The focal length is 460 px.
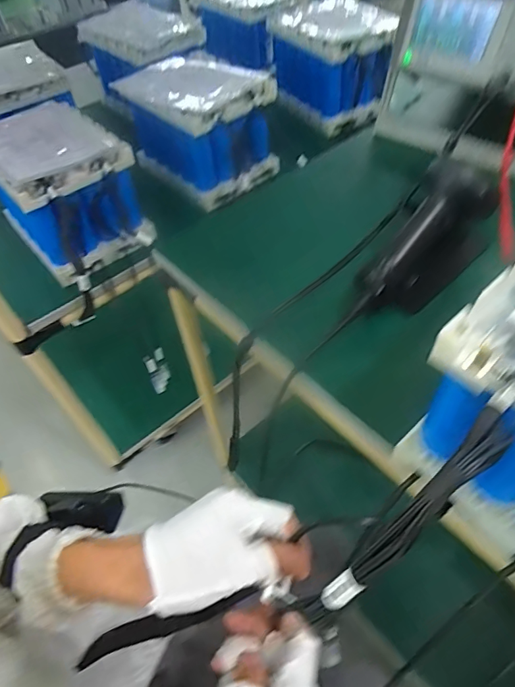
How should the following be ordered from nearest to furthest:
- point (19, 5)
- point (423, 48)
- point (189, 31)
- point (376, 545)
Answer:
point (376, 545) < point (423, 48) < point (189, 31) < point (19, 5)

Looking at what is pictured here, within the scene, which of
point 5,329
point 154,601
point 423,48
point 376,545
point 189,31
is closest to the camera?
point 376,545

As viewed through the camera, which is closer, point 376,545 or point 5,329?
point 376,545

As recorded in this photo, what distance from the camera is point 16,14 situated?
1.46 meters

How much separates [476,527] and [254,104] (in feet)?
2.27

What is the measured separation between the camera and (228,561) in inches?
12.37

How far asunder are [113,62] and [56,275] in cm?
56.3

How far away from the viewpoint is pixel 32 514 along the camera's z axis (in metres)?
0.37

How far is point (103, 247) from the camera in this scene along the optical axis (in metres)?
0.74

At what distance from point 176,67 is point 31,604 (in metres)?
0.86

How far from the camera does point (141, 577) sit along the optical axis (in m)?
0.31

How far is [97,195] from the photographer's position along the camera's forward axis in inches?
26.01

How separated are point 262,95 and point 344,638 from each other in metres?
0.91

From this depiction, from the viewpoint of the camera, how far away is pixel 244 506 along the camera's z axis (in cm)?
33.3

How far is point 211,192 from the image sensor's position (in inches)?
32.46

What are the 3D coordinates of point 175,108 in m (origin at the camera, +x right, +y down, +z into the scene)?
(-0.136, -0.389, 0.755)

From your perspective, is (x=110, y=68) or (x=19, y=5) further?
(x=19, y=5)

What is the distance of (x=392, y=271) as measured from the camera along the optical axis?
1.433 ft

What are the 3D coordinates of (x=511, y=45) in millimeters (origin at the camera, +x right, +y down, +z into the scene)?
(284, -334, 513)

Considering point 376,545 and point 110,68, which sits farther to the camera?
point 110,68

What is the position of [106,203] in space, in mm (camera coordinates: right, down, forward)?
(-226, -210, 682)

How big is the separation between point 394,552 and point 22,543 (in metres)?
0.27

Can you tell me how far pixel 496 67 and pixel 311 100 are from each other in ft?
1.47
